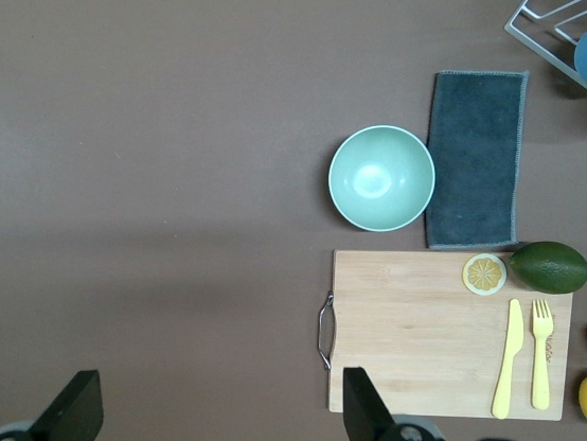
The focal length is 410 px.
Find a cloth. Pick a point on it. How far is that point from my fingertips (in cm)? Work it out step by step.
Where the fingertips would meet: pixel (223, 374), depth ≈ 16.4 cm
Cloth: pixel (477, 160), depth ≈ 55.5 cm
Forward = object depth - fingertip depth = 55.5 - 16.4 = 39.1 cm
Right of the fingertips ≈ 32.0 cm
Down from the fingertips ≈ -14.8 cm
Straight-line distance = √(forward² + right² + down²) = √(39.1² + 32.0² + (-14.8)²) = 52.6 cm
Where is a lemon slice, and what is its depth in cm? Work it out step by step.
Location: (485, 276)
Edge pixels: (462, 274), (505, 274)
Apparent size = 505 - 462 = 43 px
True size ≈ 5.9 cm
Distance from the camera = focal length × true size / apparent size = 410 × 5.9 / 43 = 56.3 cm
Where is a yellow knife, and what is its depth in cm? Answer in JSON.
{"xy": [509, 359], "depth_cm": 57.2}
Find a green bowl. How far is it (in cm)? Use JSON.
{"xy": [383, 177], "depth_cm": 55.5}
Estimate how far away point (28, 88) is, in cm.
57.4
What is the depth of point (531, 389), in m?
0.576
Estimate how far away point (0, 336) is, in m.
0.611
